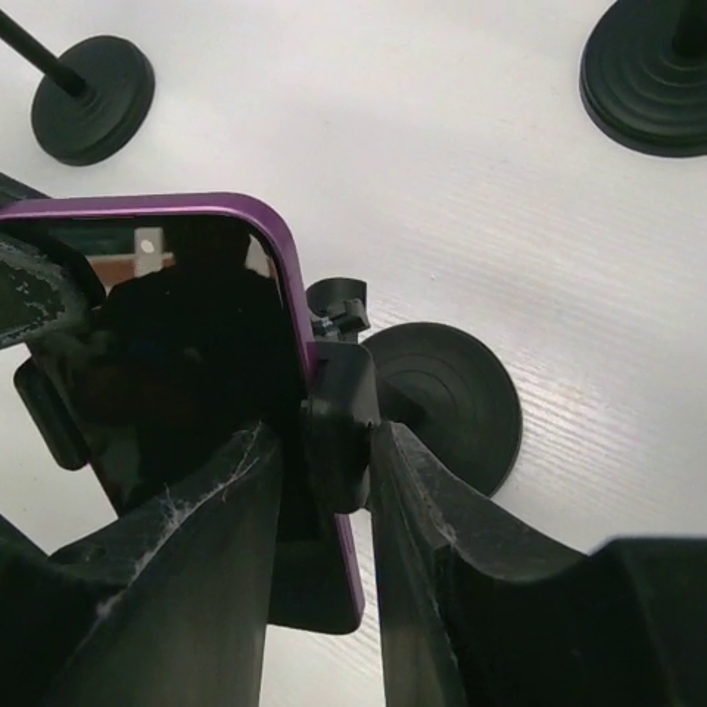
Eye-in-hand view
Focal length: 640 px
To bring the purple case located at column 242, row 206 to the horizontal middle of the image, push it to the right.
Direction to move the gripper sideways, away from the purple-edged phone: right.
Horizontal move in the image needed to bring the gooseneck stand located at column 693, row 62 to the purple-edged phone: left.
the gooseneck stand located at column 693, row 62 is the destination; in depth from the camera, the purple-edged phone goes farther
